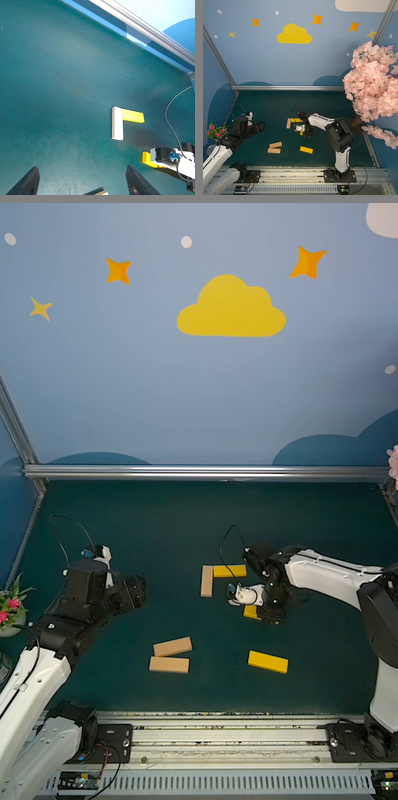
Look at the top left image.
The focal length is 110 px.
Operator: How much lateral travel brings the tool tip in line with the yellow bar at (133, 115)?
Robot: From here, 152 millimetres right.
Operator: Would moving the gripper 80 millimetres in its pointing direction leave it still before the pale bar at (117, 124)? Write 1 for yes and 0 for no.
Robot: 1
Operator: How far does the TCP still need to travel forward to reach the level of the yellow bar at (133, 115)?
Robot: 213 millimetres from the fingertips.
